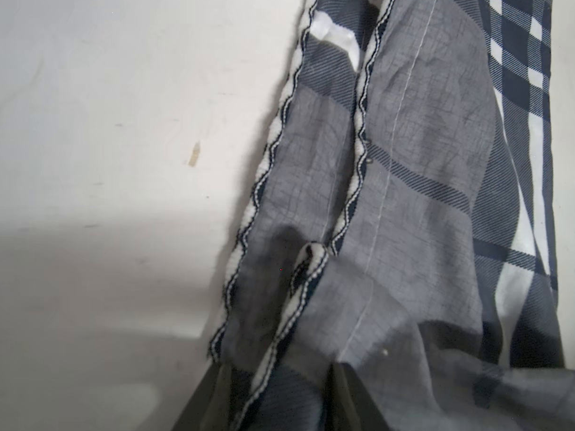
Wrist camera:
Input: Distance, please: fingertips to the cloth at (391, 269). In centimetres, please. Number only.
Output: 5.6
